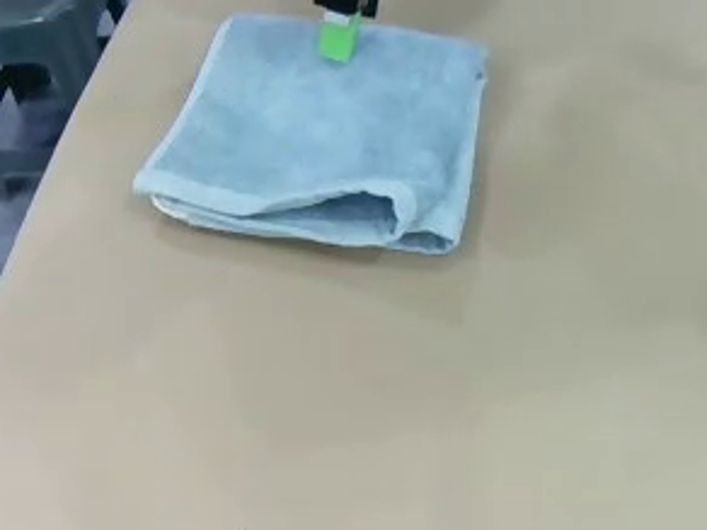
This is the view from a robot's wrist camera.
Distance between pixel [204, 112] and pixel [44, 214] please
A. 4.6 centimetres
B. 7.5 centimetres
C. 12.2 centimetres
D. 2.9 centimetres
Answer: C
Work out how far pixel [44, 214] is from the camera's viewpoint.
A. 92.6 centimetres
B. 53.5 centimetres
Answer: B
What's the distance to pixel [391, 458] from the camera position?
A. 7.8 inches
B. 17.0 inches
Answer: B
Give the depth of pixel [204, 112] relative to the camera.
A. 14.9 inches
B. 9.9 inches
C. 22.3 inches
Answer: C
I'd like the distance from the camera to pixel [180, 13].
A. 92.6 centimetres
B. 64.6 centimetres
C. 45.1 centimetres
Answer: B
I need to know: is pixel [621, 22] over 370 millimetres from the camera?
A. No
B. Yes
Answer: B
